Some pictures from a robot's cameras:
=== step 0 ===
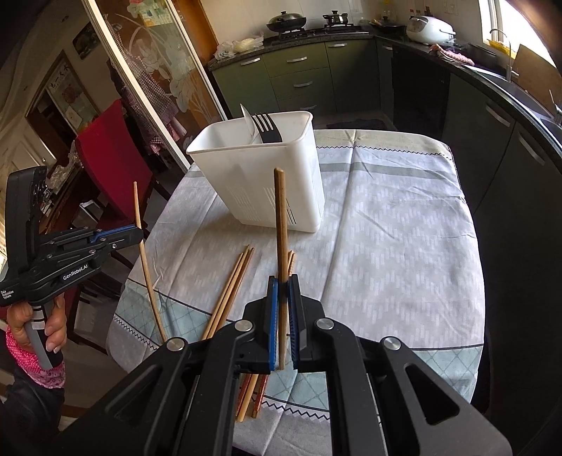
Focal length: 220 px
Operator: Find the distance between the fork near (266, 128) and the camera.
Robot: 23.7 centimetres
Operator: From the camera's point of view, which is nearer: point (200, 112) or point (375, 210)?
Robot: point (375, 210)
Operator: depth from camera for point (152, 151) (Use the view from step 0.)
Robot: 118.1 centimetres
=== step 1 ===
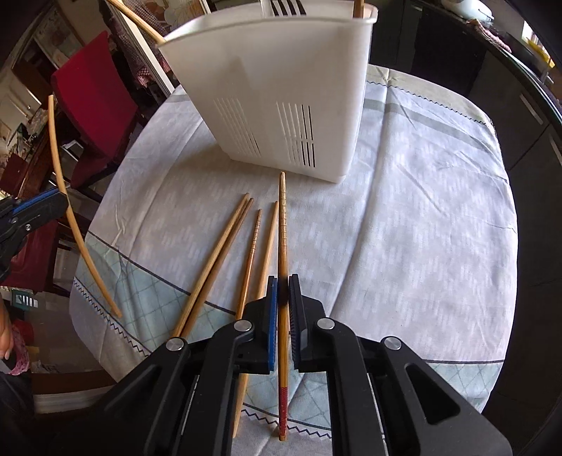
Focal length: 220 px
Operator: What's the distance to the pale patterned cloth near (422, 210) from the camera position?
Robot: 18.0 centimetres
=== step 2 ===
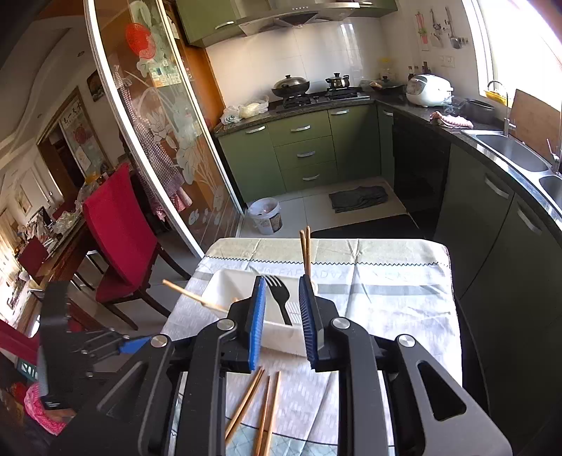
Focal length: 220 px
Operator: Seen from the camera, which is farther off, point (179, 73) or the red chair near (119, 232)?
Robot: point (179, 73)
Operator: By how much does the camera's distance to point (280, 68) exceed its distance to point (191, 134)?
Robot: 38.1 centimetres
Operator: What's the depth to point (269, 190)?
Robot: 190.8 centimetres
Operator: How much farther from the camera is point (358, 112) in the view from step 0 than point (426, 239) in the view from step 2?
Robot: 45.7 centimetres
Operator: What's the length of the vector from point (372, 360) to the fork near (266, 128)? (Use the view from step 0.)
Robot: 24.8 centimetres
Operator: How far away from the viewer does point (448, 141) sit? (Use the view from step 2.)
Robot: 66.7 centimetres
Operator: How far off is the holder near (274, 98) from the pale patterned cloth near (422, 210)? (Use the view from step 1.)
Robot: 16.9 centimetres
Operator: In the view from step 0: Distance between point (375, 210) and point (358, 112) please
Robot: 173.3 centimetres
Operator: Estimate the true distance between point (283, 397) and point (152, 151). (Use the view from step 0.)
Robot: 148.6 centimetres
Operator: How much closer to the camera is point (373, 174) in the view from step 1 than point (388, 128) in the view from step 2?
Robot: 108.0 centimetres
